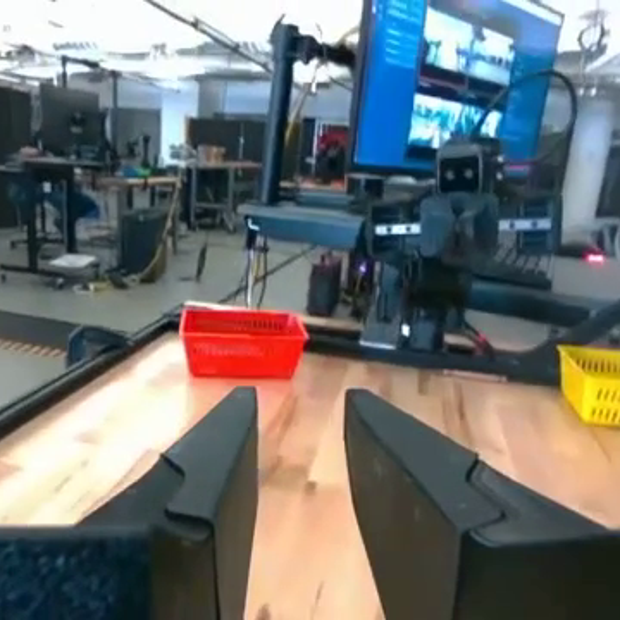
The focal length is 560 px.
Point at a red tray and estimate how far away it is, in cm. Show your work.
Pixel: (241, 343)
Endpoints: (182, 341), (303, 347)
Size in the image = sqrt((303 - 182)^2 + (347 - 341)^2) = 121 px
Real size ≈ 14.2 cm
Distance from the camera = focal length * real size / size in the image = 560 * 14.2 / 121 = 65.7 cm
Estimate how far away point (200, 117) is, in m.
5.58
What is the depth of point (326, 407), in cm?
61.2
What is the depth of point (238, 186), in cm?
598.1
